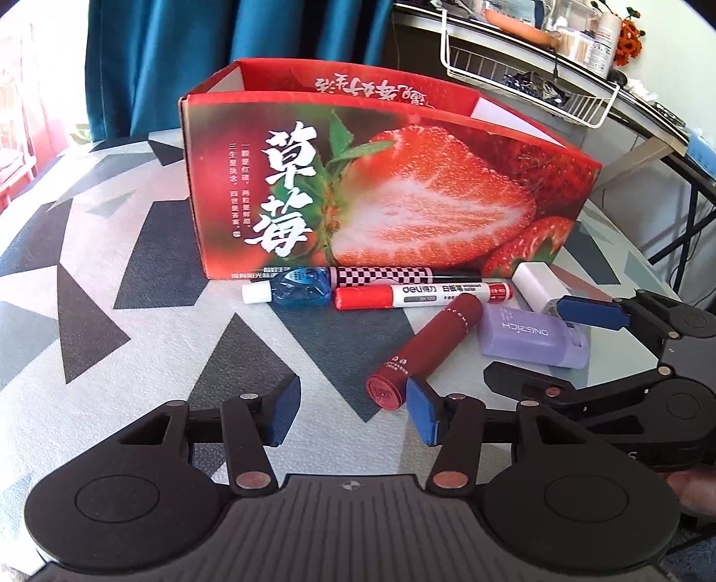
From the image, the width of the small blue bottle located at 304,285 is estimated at 2.2cm.
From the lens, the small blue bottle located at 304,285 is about 20.6cm away.
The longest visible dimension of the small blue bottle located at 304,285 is 5.6cm.
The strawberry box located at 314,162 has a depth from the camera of 17.2cm.
